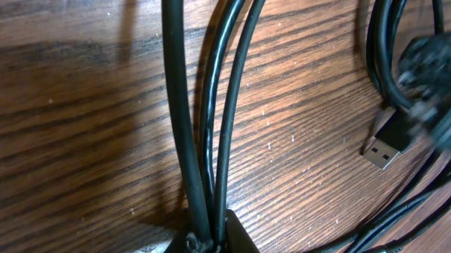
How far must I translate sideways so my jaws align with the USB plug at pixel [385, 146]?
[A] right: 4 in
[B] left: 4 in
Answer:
[A]
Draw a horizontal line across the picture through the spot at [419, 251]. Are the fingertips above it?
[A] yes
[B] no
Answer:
[A]
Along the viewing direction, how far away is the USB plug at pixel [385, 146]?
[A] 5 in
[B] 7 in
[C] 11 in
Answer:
[A]
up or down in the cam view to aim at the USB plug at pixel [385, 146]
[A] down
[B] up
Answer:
[B]
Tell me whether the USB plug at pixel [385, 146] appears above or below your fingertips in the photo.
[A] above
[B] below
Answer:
[A]
